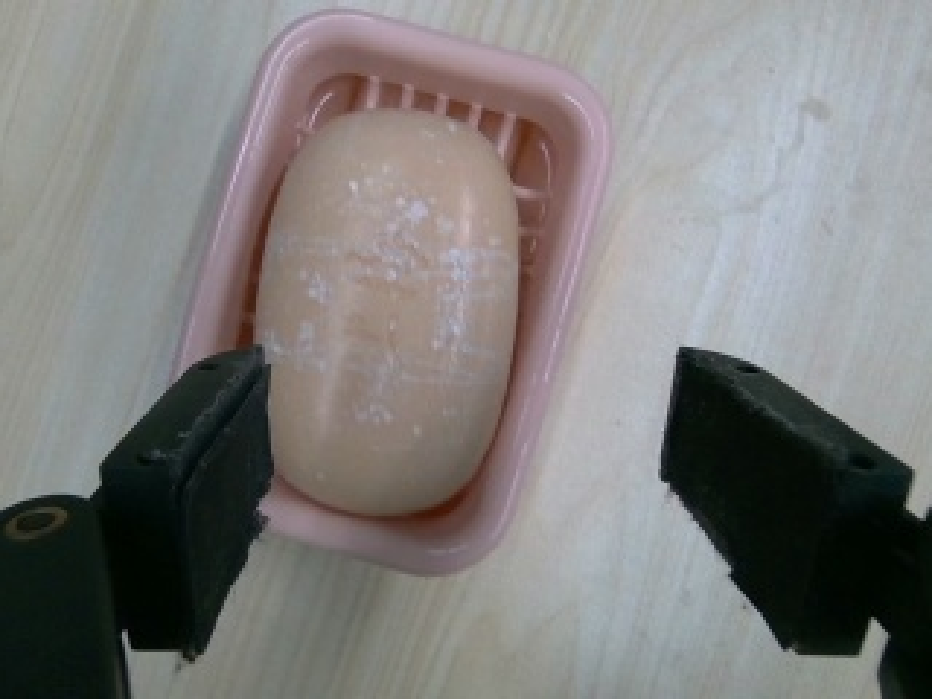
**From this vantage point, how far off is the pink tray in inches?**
6 inches

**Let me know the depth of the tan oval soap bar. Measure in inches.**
5 inches

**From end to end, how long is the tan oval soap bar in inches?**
3 inches

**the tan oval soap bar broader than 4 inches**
No

